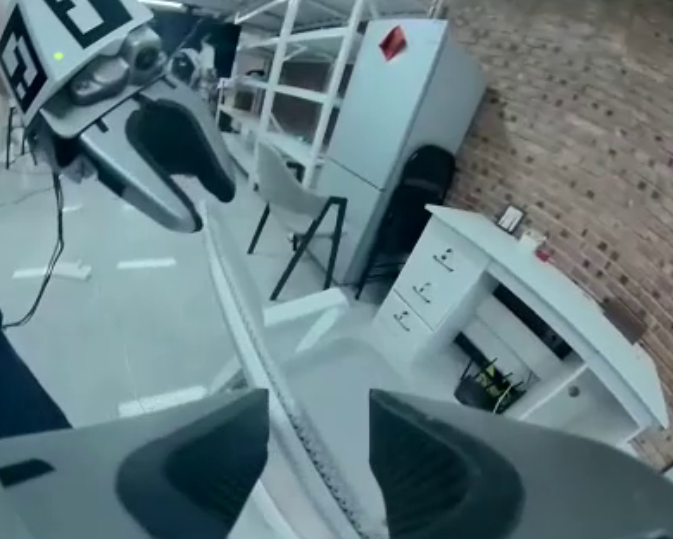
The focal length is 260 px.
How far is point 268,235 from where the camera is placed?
5.980ft

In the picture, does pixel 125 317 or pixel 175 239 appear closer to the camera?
pixel 125 317

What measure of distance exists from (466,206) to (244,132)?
3.925 meters

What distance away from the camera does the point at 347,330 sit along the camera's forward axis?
1348 millimetres

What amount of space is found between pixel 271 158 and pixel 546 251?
139.8 centimetres

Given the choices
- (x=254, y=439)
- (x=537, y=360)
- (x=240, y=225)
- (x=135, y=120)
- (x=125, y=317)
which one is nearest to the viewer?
(x=254, y=439)

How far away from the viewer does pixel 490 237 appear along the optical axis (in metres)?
1.062

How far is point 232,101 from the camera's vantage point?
3.044 m

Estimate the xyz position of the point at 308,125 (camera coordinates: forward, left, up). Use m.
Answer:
(2.537, 0.286, 1.532)

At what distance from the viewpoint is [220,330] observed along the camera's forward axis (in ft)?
3.458

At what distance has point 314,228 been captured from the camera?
1.140 m

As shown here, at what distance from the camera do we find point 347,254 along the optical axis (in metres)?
1.493

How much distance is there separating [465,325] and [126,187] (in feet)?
5.490

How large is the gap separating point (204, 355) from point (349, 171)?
1.152 metres

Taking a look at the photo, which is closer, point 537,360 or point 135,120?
point 135,120

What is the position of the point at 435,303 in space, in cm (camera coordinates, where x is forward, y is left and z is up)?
(113.0, -44.5, -15.0)

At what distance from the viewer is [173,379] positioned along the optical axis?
807mm

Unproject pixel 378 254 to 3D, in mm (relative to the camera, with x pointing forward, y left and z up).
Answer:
(1437, -235, 81)

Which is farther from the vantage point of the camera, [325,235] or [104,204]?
[104,204]

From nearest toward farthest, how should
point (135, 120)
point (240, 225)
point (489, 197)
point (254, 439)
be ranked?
1. point (254, 439)
2. point (135, 120)
3. point (489, 197)
4. point (240, 225)

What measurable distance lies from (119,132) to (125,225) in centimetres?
175.0

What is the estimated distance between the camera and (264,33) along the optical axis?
2.877 metres

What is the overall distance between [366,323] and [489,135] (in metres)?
1.287
